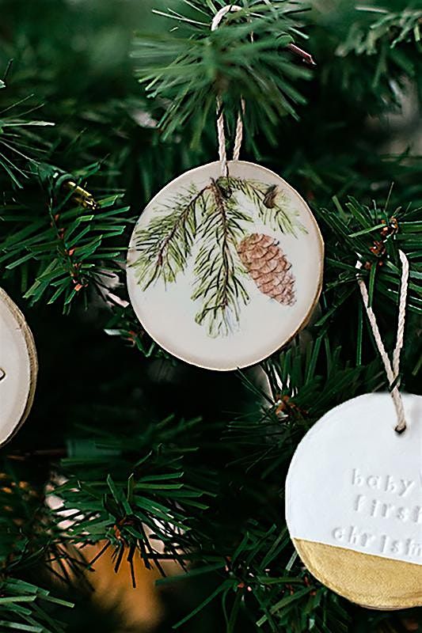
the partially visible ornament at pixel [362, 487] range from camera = 44.8 centimeters
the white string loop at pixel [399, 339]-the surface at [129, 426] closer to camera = the white string loop at pixel [399, 339]
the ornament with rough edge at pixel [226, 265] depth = 46.4 centimeters
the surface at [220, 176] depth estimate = 46.5 centimeters
